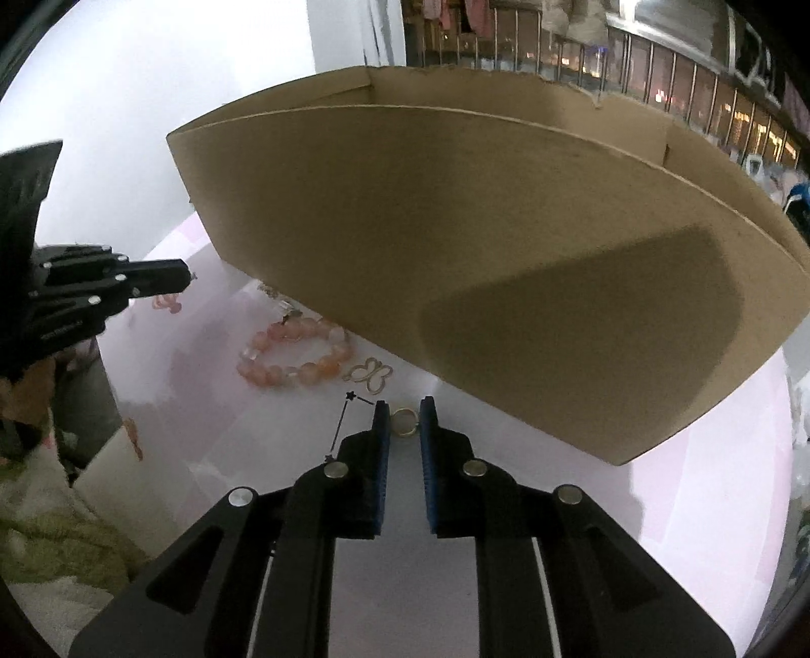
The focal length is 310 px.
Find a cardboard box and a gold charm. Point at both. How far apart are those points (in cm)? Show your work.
Cardboard box: pixel (510, 232), depth ≈ 6.1 cm
Gold charm: pixel (361, 373), depth ≈ 14.4 cm
Gap in the image plane ≈ 5.8 cm
Depth gap = 14.4 - 6.1 = 8.3 cm
Distance = √(gap in the image plane² + depth gap²) = √(5.8² + 8.3²) = 10.1 cm
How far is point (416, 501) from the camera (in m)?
0.107
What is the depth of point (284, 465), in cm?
11.8
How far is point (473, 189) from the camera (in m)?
0.058
